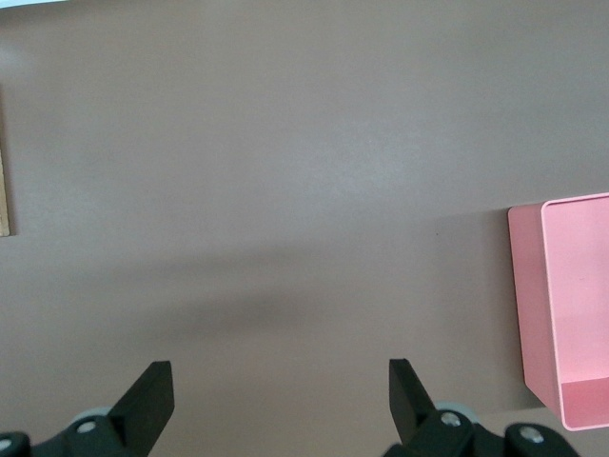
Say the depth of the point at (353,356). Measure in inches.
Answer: 23.5
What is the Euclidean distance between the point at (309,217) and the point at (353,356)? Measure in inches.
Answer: 9.3
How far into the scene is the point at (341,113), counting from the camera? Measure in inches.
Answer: 22.6
